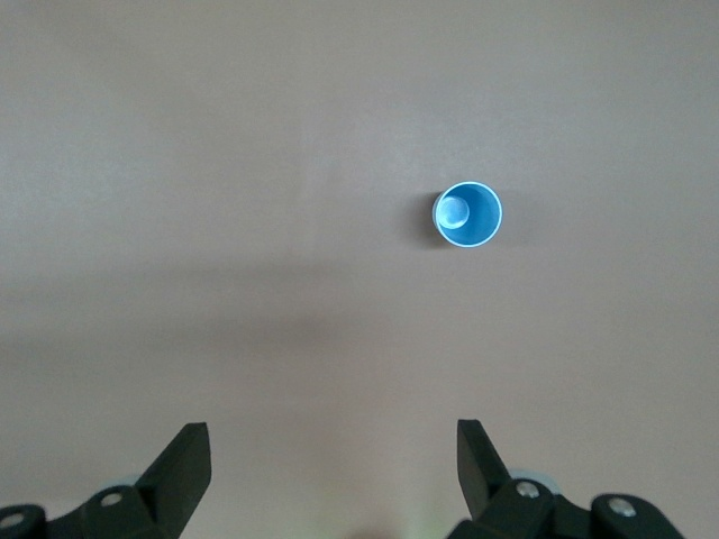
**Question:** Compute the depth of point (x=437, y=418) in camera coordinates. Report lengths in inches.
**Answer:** 26.6 in

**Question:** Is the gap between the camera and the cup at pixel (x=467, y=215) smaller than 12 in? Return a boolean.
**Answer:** False

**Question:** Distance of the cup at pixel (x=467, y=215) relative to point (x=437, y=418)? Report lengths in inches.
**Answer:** 12.4 in

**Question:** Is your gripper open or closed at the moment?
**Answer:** Your gripper is open, with its two jaws spread well apart.

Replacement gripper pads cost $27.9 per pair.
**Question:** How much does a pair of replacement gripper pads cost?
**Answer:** $27.9 per pair

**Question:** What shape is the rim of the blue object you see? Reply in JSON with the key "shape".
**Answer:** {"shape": "circular"}

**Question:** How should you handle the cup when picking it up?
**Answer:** Grip it gently by its sides so that you don't crush it or knock it over.

